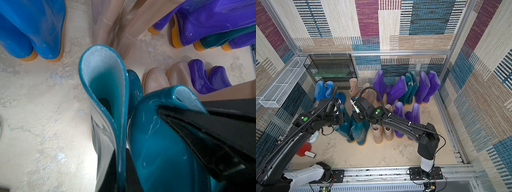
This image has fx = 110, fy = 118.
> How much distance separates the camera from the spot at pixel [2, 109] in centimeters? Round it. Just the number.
27
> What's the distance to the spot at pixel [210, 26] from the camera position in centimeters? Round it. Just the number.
32
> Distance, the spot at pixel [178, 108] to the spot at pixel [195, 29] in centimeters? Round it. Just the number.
37
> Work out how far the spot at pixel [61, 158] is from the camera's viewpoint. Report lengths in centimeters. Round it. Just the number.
29
